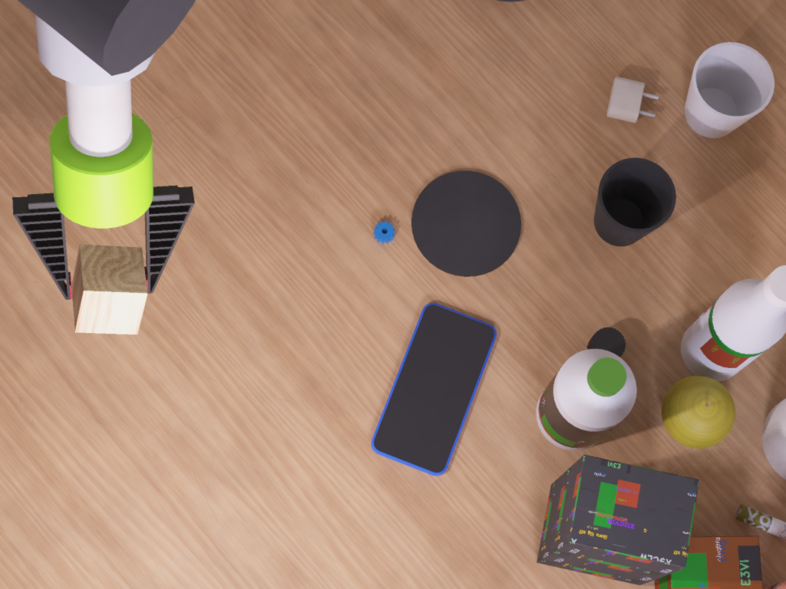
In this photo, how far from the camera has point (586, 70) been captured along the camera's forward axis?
1.519 metres

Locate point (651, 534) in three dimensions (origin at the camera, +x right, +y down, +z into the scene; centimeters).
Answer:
(20.2, 18.9, 123.5)

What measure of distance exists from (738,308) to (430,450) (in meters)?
0.301

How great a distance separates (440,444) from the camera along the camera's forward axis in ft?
4.620

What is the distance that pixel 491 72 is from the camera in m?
1.513

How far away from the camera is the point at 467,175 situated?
4.856 ft

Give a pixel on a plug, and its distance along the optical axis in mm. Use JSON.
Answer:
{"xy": [628, 100], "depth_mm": 1496}

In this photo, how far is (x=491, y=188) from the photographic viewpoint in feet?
4.850

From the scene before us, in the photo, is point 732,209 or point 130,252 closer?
point 130,252

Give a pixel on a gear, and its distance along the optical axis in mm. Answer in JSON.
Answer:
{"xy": [382, 235], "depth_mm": 1453}

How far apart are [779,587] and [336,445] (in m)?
0.402

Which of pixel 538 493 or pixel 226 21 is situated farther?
pixel 226 21

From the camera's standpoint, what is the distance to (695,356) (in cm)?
141.5

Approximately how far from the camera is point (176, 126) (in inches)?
58.25

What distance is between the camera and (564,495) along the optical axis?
131.0cm

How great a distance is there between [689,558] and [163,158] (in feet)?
1.963

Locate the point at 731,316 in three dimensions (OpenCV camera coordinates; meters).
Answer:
(0.280, 0.018, 1.304)

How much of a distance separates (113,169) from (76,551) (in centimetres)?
44.6

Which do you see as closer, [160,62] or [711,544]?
[711,544]
